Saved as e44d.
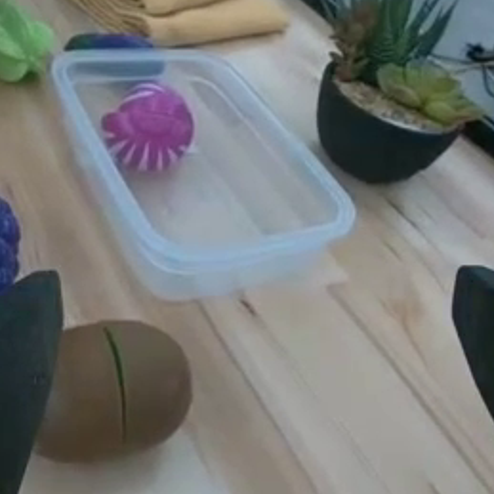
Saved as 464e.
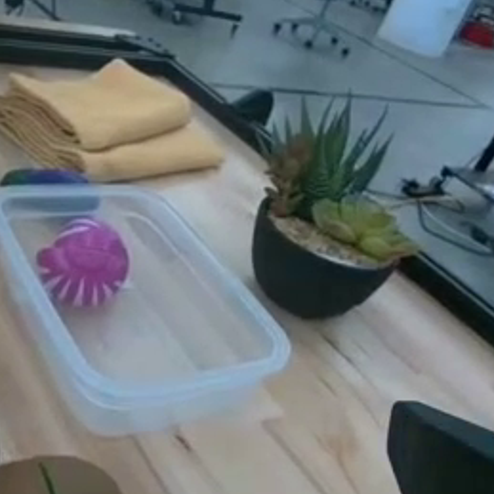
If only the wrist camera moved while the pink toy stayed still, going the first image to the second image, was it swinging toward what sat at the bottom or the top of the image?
The top.
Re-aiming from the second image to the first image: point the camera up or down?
Down.
